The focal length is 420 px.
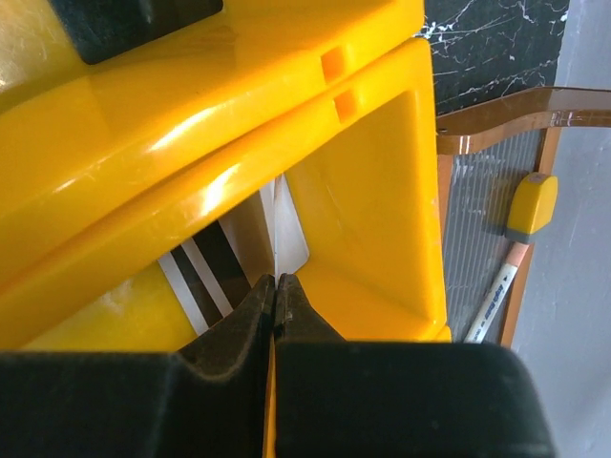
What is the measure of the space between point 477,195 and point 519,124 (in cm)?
8.2

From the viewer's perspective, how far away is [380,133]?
126 millimetres

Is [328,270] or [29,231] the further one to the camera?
[328,270]

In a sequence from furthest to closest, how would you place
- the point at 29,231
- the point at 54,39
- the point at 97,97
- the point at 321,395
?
the point at 54,39
the point at 97,97
the point at 29,231
the point at 321,395

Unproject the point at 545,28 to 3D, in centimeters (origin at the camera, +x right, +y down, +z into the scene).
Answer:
(18.6, -15.6, 32.2)

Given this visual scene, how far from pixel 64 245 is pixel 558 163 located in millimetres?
448

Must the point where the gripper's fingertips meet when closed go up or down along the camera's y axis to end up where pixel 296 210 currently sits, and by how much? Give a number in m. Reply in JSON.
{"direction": "up", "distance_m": 0.028}

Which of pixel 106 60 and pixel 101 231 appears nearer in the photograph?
pixel 101 231

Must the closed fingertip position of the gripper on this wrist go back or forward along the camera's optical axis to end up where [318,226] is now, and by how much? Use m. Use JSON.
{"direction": "forward", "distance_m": 0.039}

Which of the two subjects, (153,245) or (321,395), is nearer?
(321,395)

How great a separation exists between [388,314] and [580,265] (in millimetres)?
368

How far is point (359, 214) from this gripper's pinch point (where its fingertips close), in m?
0.041

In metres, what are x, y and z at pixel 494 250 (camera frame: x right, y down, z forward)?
(0.163, 0.019, 0.360)

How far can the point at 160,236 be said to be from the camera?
0.251ft

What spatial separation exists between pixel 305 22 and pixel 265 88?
0.111 ft

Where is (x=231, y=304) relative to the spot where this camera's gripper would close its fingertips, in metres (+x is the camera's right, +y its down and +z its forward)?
(-0.023, 0.015, 0.039)

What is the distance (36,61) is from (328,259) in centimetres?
13.5

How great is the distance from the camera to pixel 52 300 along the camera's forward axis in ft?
0.224

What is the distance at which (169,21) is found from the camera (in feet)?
0.448

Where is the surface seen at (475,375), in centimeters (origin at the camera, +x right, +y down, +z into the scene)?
(1.3, 1.2, 3.2)

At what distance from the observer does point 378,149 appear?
0.130 meters

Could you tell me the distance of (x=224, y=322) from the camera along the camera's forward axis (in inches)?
3.76

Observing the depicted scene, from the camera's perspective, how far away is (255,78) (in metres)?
0.079

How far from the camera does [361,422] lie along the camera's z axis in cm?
3.0

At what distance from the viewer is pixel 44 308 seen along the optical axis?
0.224ft

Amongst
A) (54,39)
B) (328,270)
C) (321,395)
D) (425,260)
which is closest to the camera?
(321,395)
